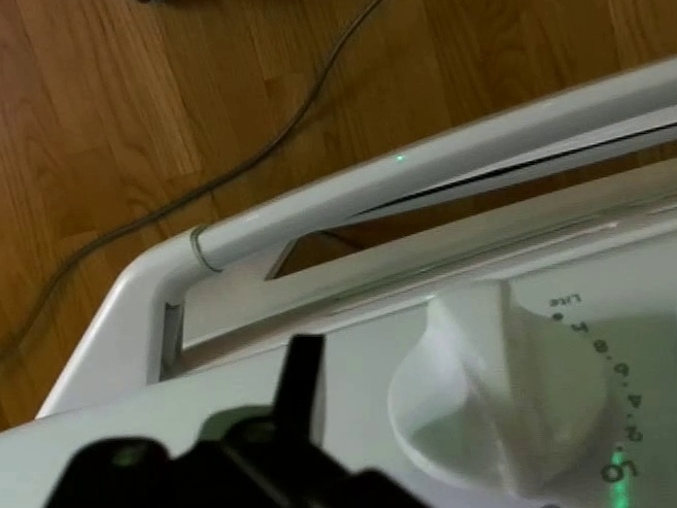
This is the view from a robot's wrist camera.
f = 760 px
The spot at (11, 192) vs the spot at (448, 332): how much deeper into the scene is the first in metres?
0.928 m

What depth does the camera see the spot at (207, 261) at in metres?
0.270 m

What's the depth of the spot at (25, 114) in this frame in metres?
1.072 m

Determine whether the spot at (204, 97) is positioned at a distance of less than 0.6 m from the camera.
no

